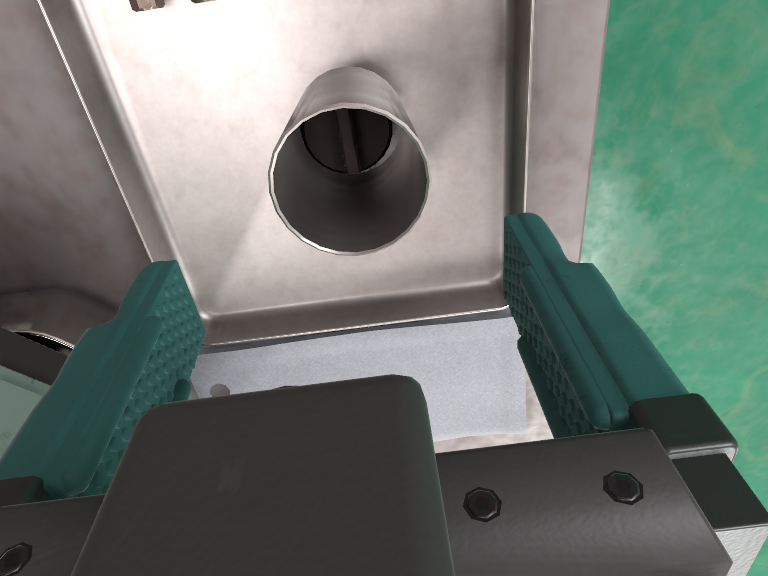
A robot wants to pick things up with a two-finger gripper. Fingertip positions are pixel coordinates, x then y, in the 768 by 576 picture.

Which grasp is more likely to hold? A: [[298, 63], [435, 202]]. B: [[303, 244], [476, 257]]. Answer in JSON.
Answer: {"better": "A", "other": "slips"}

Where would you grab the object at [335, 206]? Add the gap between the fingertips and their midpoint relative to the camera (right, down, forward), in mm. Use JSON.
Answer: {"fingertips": [[252, 155], [447, 164]], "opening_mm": 90, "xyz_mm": [-15, -59, 240]}

